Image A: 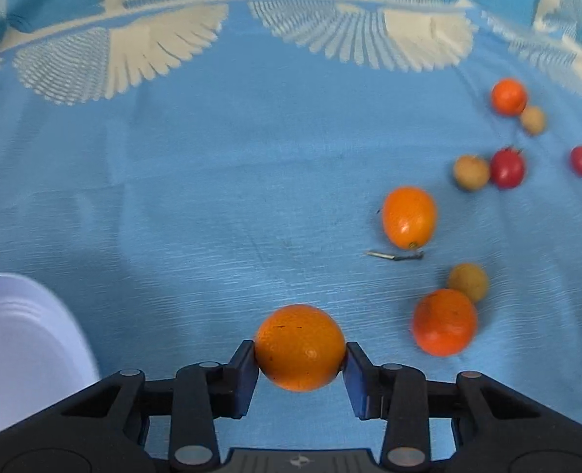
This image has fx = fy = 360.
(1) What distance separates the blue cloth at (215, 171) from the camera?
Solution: 25.0 centimetres.
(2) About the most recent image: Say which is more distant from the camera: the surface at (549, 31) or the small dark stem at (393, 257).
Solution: The surface at (549, 31).
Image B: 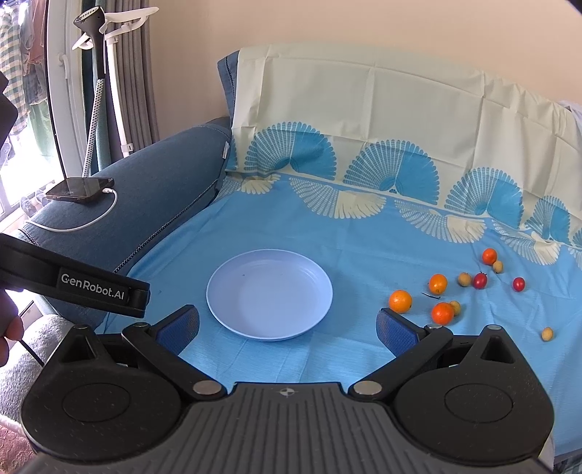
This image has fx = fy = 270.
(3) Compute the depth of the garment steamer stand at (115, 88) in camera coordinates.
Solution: 65.9 centimetres.
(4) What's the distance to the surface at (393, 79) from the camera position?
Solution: 58.4 centimetres.
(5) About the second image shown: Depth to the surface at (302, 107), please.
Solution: 67.3 centimetres.
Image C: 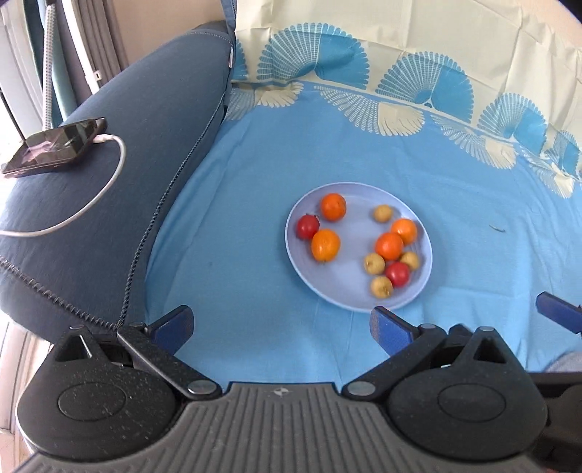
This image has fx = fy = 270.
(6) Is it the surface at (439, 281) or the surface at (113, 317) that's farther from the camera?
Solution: The surface at (439, 281).
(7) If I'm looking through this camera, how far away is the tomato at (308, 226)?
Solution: 33.5 centimetres.
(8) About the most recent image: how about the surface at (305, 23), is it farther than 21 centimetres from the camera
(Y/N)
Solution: Y.
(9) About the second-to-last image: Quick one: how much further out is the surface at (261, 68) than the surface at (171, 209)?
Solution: 10.1 centimetres.
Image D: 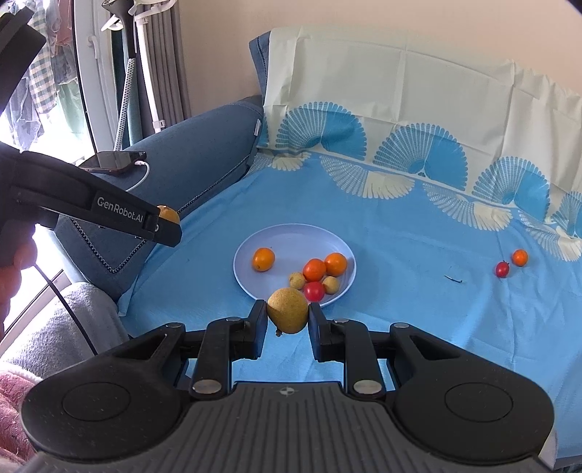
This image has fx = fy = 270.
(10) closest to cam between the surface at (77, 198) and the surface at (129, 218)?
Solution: The surface at (77, 198).
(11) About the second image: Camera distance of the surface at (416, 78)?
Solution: 56.4 centimetres.
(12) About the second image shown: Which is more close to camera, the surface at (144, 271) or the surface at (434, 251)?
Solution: The surface at (144, 271).
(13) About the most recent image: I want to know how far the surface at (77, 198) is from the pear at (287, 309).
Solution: 10.6 centimetres.
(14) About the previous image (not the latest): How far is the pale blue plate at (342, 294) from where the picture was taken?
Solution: 30.7 centimetres.
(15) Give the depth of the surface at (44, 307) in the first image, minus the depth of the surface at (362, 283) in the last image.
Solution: -24.7 centimetres.
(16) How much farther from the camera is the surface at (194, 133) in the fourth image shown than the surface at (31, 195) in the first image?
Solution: 33.5 centimetres.
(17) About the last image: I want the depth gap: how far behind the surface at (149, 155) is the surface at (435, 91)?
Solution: 8.6 centimetres.
